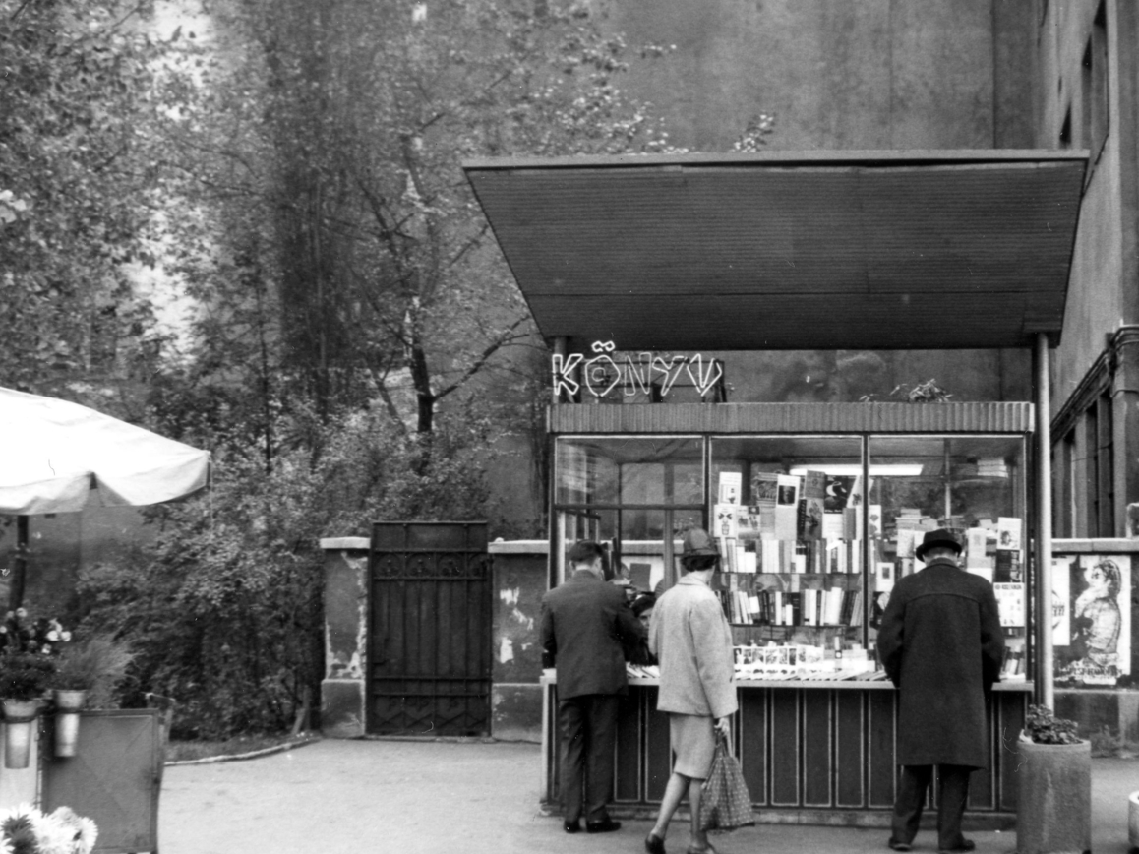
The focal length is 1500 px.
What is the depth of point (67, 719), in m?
7.531
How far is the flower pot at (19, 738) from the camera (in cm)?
732.8
